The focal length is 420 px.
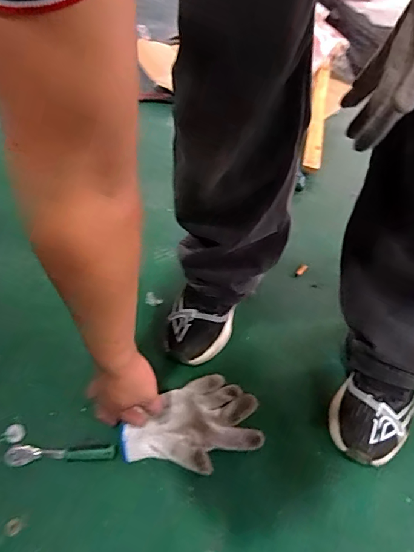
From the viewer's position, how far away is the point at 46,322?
0.75 metres

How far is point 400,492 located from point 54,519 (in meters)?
0.46

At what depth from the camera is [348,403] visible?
609 mm

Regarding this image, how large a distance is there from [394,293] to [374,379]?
0.419ft

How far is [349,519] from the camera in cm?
54.7

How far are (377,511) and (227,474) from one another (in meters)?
0.20

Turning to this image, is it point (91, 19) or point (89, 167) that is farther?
point (89, 167)

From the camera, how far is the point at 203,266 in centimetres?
68.5

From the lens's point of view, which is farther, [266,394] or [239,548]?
[266,394]

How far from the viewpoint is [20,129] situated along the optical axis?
25.7 cm

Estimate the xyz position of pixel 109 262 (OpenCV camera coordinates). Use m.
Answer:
(-0.081, -0.011, 0.349)

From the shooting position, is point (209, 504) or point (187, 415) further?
point (187, 415)

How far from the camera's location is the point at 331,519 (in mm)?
548

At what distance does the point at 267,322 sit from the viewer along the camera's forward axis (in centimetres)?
76.5

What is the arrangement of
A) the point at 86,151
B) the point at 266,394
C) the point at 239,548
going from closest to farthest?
the point at 86,151
the point at 239,548
the point at 266,394

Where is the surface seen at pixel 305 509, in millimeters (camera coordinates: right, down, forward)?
(130, 310, 556)

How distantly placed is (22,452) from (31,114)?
495mm

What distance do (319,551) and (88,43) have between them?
0.59 metres

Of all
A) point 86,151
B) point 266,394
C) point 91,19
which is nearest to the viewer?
point 91,19

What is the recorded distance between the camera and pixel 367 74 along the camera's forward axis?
1.478 ft

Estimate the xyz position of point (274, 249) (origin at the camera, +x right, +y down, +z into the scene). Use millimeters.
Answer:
(110, -44, 686)

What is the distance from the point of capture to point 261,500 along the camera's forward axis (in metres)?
0.56

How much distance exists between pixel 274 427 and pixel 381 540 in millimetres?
188
